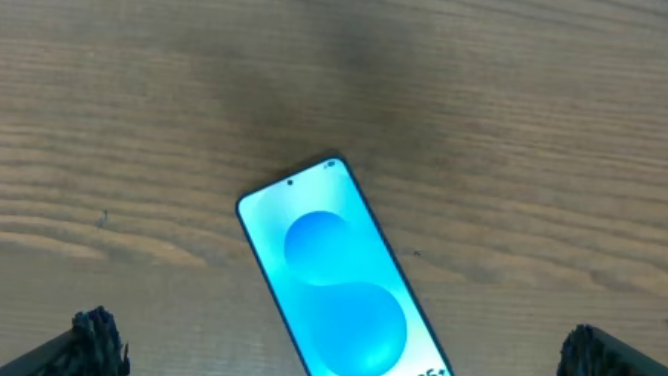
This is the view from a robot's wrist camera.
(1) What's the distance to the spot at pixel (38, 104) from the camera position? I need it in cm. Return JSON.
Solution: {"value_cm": 32.4}
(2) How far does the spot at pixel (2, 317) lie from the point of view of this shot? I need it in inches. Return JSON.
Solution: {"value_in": 11.3}
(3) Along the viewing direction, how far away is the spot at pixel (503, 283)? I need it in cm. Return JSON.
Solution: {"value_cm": 30.9}
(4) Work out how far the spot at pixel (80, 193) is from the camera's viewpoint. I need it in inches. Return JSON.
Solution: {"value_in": 12.2}
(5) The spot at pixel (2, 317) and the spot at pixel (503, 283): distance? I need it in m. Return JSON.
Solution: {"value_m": 0.298}
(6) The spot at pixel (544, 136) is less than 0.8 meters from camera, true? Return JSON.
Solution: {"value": true}
